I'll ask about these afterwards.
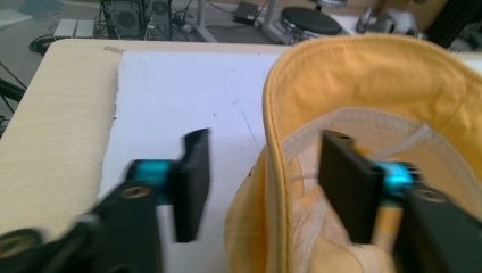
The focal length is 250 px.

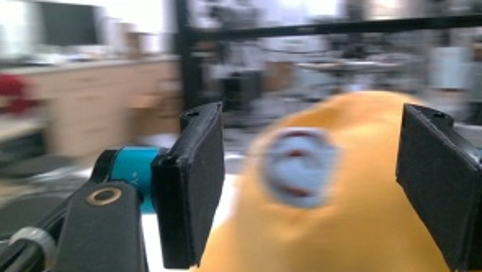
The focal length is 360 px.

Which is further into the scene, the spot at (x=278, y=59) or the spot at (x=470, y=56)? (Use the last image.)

spot at (x=278, y=59)

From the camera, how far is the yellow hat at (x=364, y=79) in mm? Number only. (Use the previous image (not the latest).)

144

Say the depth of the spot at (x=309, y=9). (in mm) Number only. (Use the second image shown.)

4645

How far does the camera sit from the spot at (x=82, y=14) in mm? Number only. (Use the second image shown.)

3299

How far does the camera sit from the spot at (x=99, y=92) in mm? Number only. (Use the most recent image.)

3080

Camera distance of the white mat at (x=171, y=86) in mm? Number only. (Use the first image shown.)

293

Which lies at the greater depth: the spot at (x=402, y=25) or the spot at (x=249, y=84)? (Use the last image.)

spot at (x=249, y=84)

